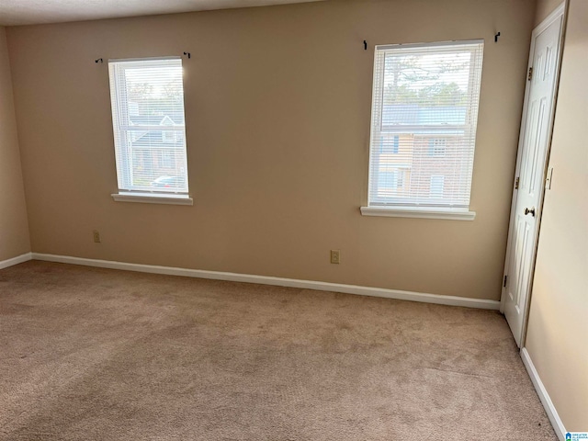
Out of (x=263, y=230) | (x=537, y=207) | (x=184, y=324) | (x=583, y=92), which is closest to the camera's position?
(x=583, y=92)

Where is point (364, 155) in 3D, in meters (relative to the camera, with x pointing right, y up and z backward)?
(0.60, 0.55, -3.29)

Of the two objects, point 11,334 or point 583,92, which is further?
point 11,334

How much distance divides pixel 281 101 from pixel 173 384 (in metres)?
2.40

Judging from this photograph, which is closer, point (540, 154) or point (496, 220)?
point (540, 154)

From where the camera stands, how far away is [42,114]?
4152 millimetres

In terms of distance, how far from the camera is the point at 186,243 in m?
4.00

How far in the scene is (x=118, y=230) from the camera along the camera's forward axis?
420 cm

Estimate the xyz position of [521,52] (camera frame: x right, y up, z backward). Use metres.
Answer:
(1.66, 1.22, -2.82)

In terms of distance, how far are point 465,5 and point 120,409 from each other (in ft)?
11.5

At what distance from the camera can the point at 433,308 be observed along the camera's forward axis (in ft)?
10.7

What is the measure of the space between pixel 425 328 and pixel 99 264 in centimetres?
349

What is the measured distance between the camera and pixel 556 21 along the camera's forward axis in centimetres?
227

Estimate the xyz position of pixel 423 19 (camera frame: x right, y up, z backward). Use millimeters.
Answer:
(991, 1541, -2965)

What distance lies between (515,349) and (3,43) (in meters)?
5.50

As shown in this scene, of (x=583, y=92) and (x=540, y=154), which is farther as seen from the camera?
(x=540, y=154)

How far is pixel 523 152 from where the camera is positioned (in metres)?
2.84

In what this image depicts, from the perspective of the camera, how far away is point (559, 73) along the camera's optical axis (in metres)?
2.19

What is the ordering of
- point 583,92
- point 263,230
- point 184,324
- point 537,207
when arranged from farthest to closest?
point 263,230 > point 184,324 > point 537,207 > point 583,92

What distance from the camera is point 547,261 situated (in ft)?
7.25

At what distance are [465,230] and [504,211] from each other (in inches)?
12.7

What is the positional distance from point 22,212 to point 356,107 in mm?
3941

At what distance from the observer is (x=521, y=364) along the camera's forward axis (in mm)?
2455
